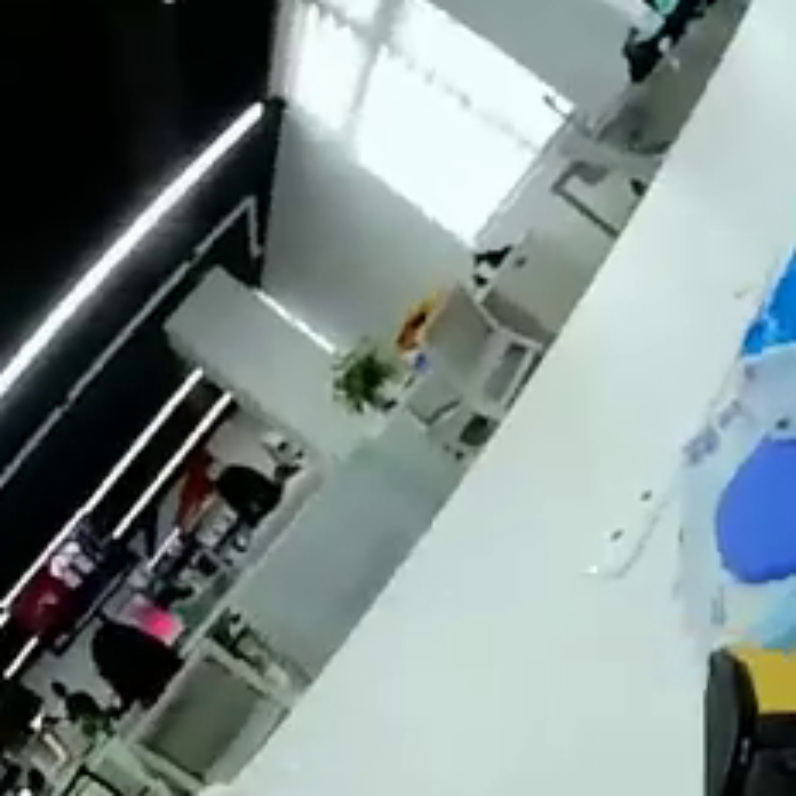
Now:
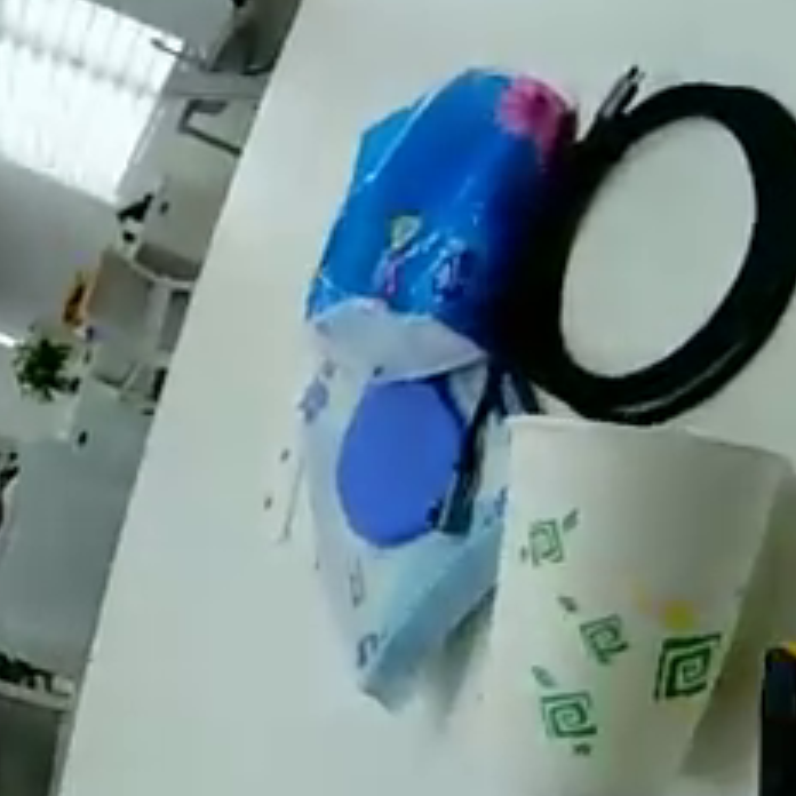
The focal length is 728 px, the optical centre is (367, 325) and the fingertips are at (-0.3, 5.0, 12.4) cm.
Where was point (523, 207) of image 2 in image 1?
out of view
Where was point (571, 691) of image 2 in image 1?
out of view
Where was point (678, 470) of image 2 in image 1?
out of view
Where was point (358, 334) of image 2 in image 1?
[785, 380]
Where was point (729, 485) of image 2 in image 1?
out of view
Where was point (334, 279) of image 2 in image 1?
[779, 323]
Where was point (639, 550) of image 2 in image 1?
out of view
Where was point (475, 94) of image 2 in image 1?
out of view
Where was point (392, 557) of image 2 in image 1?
[760, 590]
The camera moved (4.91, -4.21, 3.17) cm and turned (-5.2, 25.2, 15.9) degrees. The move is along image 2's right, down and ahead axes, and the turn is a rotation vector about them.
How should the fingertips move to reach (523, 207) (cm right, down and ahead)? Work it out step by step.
In image 1: out of view, so can't triangulate
Depth by eye ≈ 29.5 cm
Right of the camera ≈ 6.5 cm
Down from the camera ≈ -4.9 cm
From the fingertips = (right, down, depth) - fingertips = (6.5, -4.9, 29.5) - (-0.3, 5.0, 12.4) = (6.8, -9.9, 17.1) cm
If I closed now, would that point be between the fingertips? no
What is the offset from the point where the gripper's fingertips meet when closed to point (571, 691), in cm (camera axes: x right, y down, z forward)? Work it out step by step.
In image 1: out of view, so can't triangulate
Depth by eye ≈ 13.2 cm
Right of the camera ≈ 4.2 cm
Down from the camera ≈ 7.5 cm
From the fingertips = (right, down, depth) - fingertips = (4.2, 7.5, 13.2) - (-0.3, 5.0, 12.4) = (4.5, 2.5, 0.8) cm
If I closed now, would that point be between the fingertips? no
